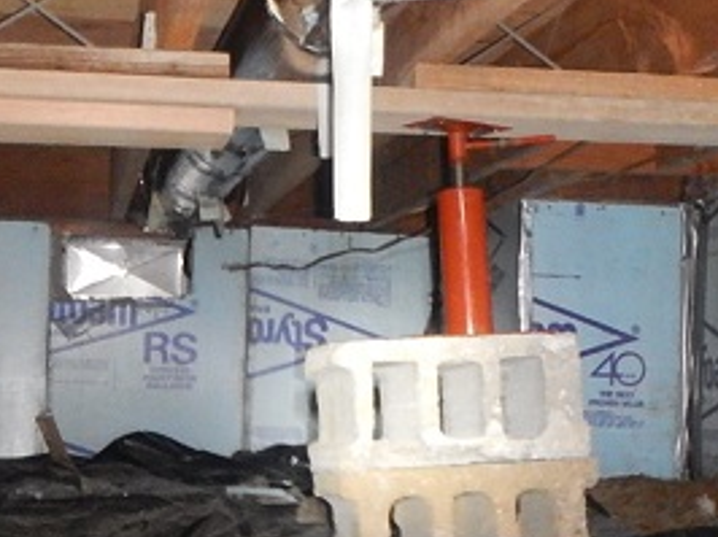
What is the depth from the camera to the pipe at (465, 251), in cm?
247.0
